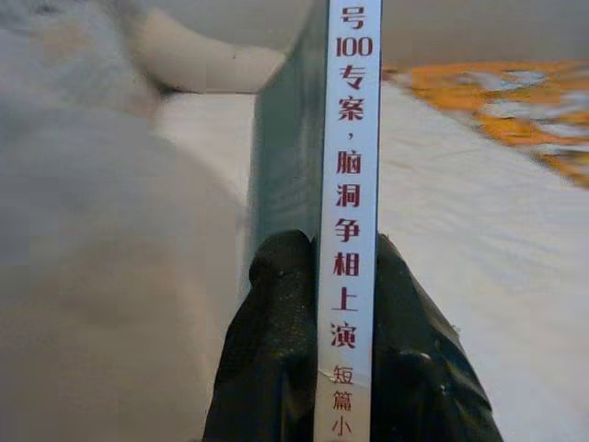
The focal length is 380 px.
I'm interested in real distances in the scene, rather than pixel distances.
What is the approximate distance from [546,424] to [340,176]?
13.42 inches

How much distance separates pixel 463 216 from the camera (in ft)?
1.805

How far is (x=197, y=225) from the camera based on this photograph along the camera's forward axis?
0.292 meters

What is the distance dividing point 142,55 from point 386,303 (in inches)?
40.00

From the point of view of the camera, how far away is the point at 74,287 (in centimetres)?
18.0

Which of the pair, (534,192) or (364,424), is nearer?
(364,424)

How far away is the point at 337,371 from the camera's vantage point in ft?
0.203

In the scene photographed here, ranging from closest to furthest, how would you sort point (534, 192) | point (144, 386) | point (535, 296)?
point (144, 386), point (535, 296), point (534, 192)

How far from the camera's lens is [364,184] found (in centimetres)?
6.7

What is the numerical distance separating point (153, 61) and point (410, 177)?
692 millimetres

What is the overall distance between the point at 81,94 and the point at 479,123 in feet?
2.591

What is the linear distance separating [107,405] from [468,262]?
42.2cm

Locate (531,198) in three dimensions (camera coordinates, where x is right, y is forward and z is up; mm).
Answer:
(376, 596, 42)

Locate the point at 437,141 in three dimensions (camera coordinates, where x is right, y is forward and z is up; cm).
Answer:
(29.4, 78.1, 17.3)

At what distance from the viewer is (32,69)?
17.20 inches

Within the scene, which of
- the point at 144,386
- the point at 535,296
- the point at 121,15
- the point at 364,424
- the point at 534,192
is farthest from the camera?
the point at 121,15

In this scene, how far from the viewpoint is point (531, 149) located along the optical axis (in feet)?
2.395

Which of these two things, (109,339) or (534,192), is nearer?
(109,339)

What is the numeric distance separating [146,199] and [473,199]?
1.658ft

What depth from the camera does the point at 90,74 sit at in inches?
23.61

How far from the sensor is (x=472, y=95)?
1.009 m

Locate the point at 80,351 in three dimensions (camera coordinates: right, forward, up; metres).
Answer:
(-0.095, 0.164, -0.056)

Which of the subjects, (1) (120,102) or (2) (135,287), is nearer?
(2) (135,287)
